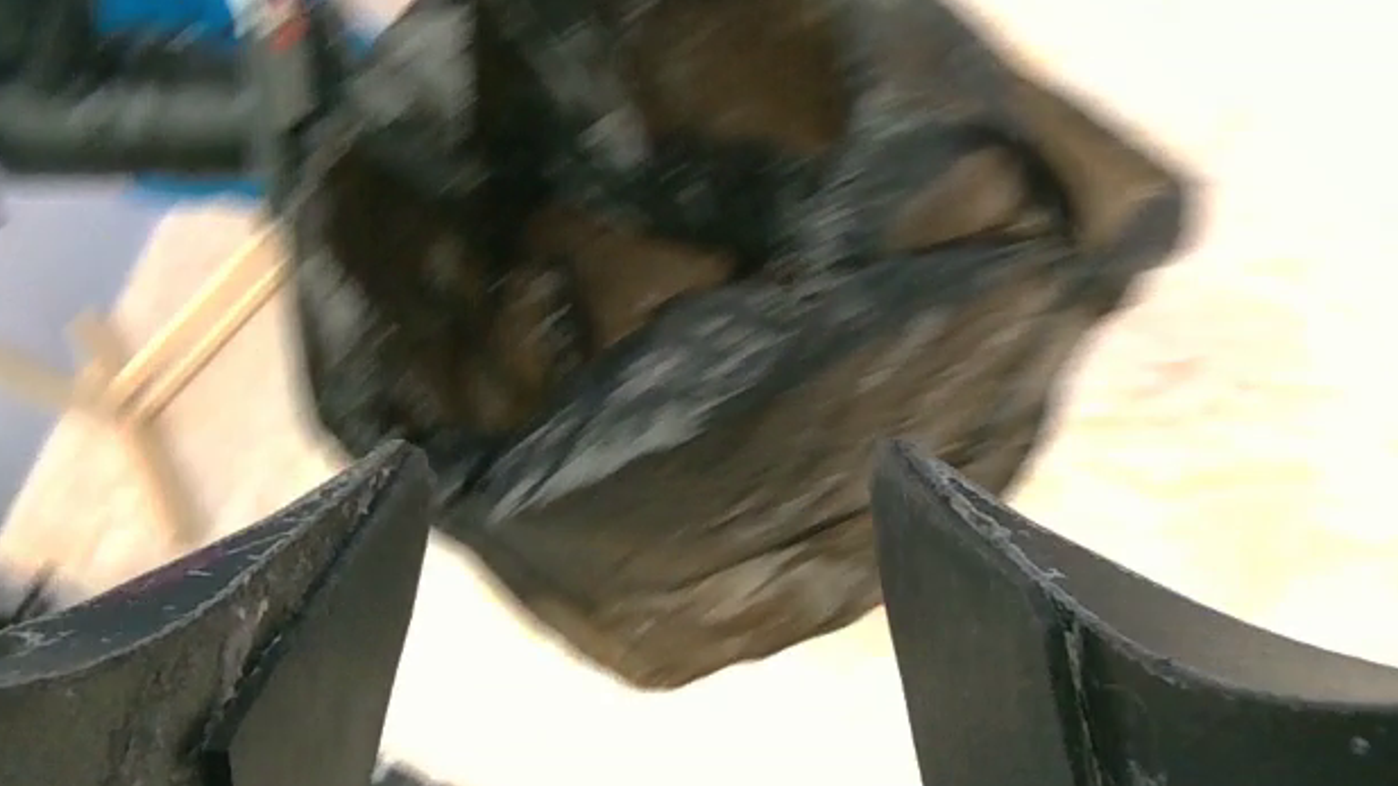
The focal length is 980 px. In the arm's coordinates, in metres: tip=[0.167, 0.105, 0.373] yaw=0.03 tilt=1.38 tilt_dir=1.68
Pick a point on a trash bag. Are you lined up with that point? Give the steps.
Trash bag: at (717, 232)
Where the gripper would land, going straight down: (972, 718)
Error right in the picture ≈ -0.044 m
Error up in the picture ≈ 0.150 m
Picture right, in the arm's axes = (cos(yaw), sin(yaw)) = (cos(0.03), sin(0.03)) = (1.000, 0.030)
Picture up, in the arm's axes = (-sin(yaw), cos(yaw)) = (-0.030, 1.000)
Move = error right × picture right + error up × picture up = -0.044 × (1.000, 0.030) + 0.150 × (-0.030, 1.000) = (-0.048, 0.149) m
New position = tip + move = (0.167, 0.105) + (-0.048, 0.149) = (0.119, 0.254) m
Length of the move = √((-0.048)² + 0.149²) = 0.157 m
Lined up (within 0.02 m)? 0.157 ≥ 0.02, so no
